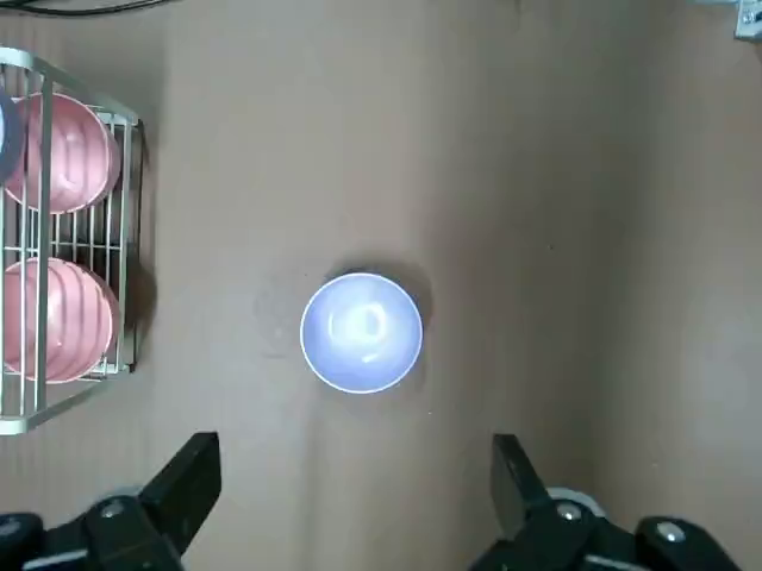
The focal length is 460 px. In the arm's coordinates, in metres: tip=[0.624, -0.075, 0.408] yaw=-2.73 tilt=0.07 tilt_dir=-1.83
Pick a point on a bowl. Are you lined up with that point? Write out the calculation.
Bowl: at (361, 333)
Going straight down, the gripper lands at: (366, 310)
Error right in the picture: about -0.007 m
Error up in the picture: about -0.029 m
Picture right, in the arm's axes = (cos(yaw), sin(yaw)) = (cos(-2.73), sin(-2.73)) = (-0.916, -0.400)
Picture up, in the arm's axes = (-sin(yaw), cos(yaw)) = (0.400, -0.916)
Move = error right * picture right + error up * picture up = -0.007 * (-0.916, -0.400) + (-0.029) * (0.400, -0.916) = (-0.005, 0.029) m
Goal = tip + move = (0.624, -0.075) + (-0.005, 0.029) = (0.619, -0.046) m
Length of the move = sqrt((-0.005)^2 + 0.029^2) = 0.029 m
Lined up (within 0.02 m)? 0.029 >= 0.02, so no
